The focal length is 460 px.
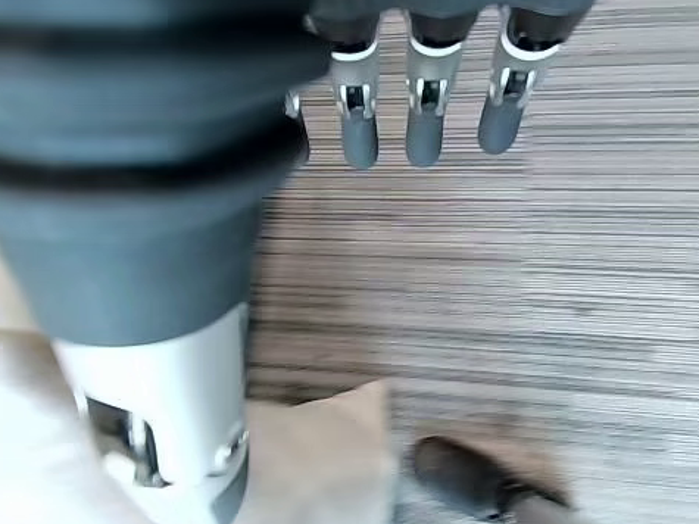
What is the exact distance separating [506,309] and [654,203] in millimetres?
237

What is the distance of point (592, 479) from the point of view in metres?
0.541

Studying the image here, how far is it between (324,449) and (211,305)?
0.394 m

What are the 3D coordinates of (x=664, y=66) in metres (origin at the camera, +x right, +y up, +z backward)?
(0.439, 0.272, -0.665)

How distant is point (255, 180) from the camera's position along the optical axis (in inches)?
2.56

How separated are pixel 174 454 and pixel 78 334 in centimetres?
4.2

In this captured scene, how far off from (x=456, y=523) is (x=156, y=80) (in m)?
0.603

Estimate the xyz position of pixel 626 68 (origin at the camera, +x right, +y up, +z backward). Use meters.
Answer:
(0.389, 0.273, -0.671)

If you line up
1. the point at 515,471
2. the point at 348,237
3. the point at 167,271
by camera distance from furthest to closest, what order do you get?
the point at 348,237
the point at 515,471
the point at 167,271

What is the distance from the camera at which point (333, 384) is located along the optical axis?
59.6 cm

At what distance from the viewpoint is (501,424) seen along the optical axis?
56.6 centimetres

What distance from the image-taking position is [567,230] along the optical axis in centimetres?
62.0

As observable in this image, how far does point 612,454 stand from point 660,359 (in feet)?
0.409

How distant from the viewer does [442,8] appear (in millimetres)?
78

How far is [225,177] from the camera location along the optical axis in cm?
6.0

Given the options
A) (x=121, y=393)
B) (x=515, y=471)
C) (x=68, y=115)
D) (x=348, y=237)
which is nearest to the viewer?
(x=68, y=115)

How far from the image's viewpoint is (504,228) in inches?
24.81

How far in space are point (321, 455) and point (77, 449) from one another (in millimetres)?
228

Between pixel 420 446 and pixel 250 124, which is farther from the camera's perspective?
pixel 420 446

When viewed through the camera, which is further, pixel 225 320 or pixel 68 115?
pixel 225 320

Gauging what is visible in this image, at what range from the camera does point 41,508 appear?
23.9cm

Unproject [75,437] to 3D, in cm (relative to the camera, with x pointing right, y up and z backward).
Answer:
(-14.6, -9.4, -24.6)
